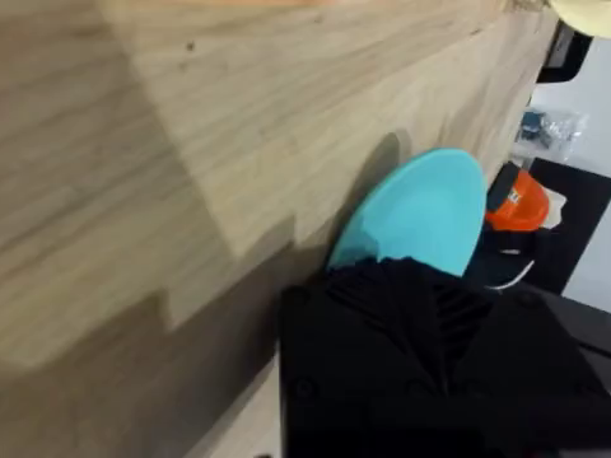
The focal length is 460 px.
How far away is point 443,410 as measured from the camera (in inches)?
4.21

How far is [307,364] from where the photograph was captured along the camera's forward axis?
13.6cm

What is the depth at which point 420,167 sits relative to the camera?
0.20 metres

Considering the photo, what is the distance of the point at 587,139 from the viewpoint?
233.5 cm

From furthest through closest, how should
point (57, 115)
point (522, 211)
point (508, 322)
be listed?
point (522, 211) → point (508, 322) → point (57, 115)

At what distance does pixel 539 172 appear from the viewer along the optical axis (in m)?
2.39

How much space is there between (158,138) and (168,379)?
0.207ft

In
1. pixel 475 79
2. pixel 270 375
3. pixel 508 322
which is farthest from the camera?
pixel 475 79

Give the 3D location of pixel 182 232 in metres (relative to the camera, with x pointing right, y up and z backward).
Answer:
(-0.026, -0.001, -0.098)

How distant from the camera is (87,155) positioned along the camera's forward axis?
0.229ft

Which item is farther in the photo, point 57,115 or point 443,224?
point 443,224

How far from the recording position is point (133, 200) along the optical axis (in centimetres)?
8.2

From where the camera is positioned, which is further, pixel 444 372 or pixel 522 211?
pixel 522 211

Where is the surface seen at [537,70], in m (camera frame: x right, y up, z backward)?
(0.413, 0.283, -0.865)

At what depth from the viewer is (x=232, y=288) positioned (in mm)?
127

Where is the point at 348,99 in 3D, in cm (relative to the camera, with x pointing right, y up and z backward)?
(1.4, 4.2, -15.3)

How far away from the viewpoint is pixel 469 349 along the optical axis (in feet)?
0.47

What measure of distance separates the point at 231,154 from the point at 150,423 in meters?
0.07

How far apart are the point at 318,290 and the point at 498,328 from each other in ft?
0.20

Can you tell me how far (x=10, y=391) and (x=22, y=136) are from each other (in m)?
0.04

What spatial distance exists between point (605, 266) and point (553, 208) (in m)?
0.93

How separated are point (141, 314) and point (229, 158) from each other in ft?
0.13

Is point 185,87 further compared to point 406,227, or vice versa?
point 406,227
